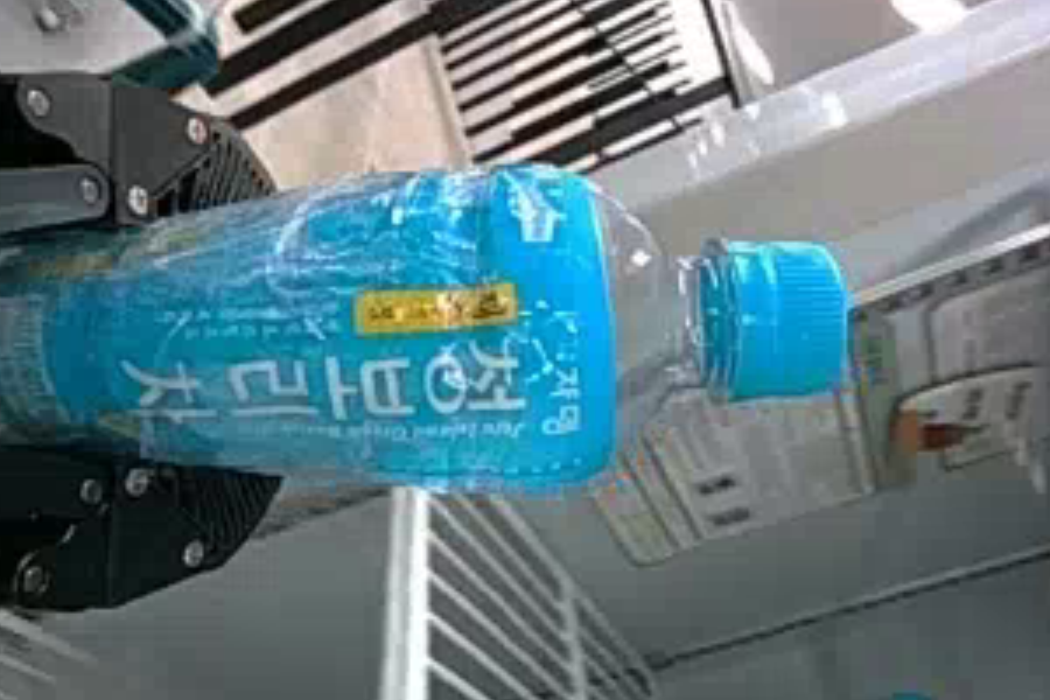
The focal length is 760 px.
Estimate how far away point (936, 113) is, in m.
0.265
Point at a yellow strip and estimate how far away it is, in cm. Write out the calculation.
Position in the image: (390, 313)
Endpoints: (354, 314), (515, 305)
Apparent size = sqrt((515 - 354)**2 + (314 - 305)**2) = 161 px
True size ~ 2.3 cm
Depth = focal length * true size / apparent size = 760 * 2.3 / 161 = 10.9 cm
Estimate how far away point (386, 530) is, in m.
0.403
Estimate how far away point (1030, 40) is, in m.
0.253
